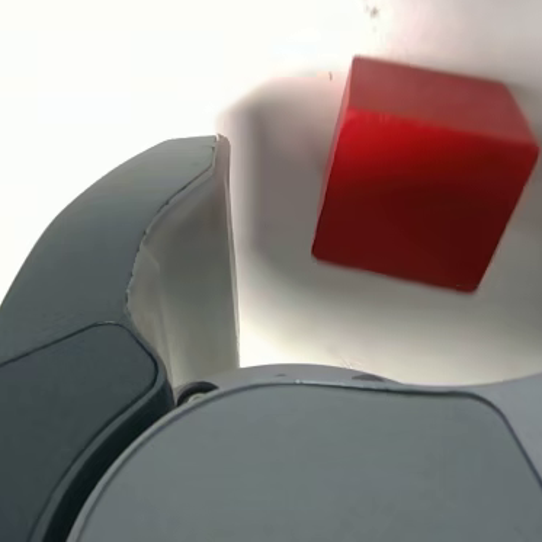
Q1. gripper aperture needed for the red cube at 435,150? A rough figure will do. Use a full sentence.
A1. Edge to edge, the red cube at 435,150 spans 4 cm.

